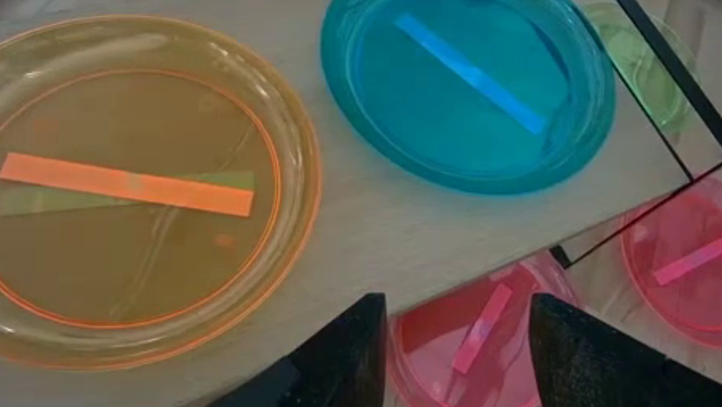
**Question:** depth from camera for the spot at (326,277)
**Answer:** 8.8 in

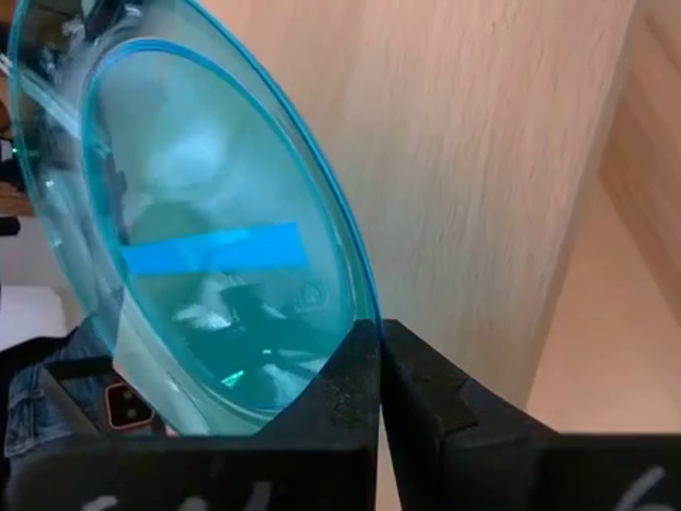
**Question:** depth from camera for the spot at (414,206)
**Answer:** 5.2 in

